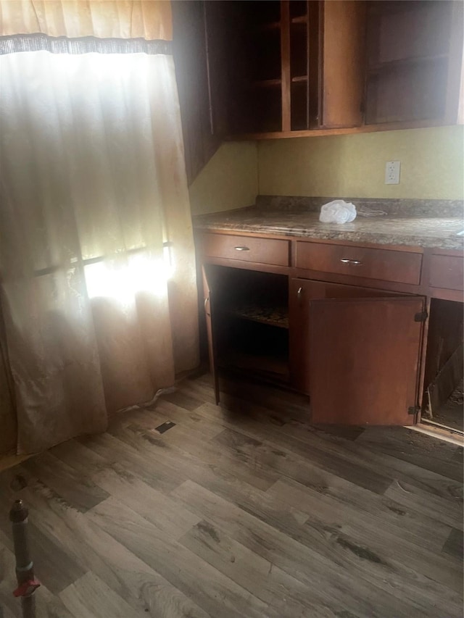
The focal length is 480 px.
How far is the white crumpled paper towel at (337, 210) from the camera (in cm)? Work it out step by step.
Opposite edges: (320, 211), (356, 213)
True size ≈ 18.4 cm
Size in pixels = √((356 - 320)² + (213 - 211)²) = 36 px
Depth = focal length × true size / size in pixels = 480 × 18.4 / 36 = 245.3 cm
